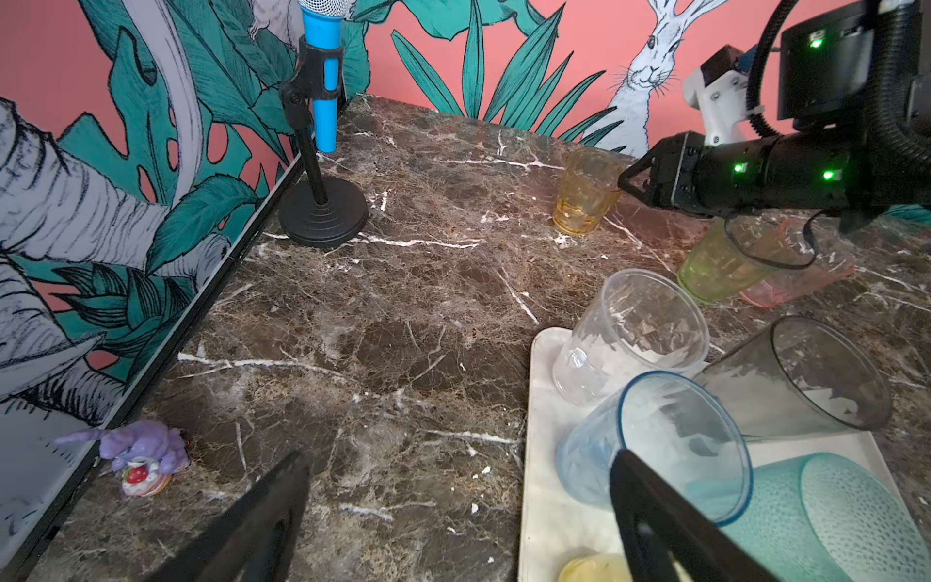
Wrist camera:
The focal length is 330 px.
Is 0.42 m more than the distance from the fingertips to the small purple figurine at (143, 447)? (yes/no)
yes
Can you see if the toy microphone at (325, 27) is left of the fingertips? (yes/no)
yes
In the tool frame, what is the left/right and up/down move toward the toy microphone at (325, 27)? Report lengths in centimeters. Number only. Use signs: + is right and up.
[-11.4, 14.7]
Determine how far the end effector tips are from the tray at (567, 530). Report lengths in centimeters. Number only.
26.9
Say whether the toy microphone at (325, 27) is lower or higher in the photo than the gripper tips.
higher
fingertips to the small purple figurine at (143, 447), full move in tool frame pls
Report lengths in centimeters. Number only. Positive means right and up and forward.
[-23.3, -12.8, 10.9]
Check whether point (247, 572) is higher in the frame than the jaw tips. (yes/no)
no
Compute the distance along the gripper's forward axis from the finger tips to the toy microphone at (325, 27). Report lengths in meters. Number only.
0.304
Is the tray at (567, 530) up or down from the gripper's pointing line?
down
